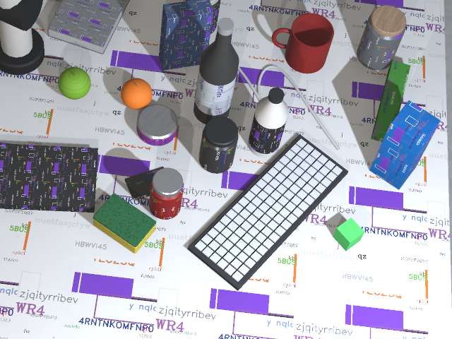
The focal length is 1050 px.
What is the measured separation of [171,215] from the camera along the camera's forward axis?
6.813 ft

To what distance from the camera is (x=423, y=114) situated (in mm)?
2054

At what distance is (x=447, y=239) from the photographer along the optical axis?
213.6cm

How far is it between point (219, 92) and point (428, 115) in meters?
0.413

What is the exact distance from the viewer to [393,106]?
223.9 centimetres

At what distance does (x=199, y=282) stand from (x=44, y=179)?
37.1 cm

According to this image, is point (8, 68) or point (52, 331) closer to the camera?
point (52, 331)

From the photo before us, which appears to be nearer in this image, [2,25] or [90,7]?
[2,25]

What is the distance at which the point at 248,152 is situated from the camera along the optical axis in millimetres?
2188

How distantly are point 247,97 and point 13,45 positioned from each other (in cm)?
50.4

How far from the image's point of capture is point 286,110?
207.7 centimetres

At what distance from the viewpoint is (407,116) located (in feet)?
6.714

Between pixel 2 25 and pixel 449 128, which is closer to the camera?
pixel 2 25

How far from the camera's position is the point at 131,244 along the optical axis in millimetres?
2023

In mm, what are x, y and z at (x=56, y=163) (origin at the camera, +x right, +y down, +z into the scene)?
(-340, -12, 2105)

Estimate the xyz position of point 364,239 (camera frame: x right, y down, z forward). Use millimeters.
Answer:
(278, 140, 2117)

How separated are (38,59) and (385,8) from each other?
0.743 metres
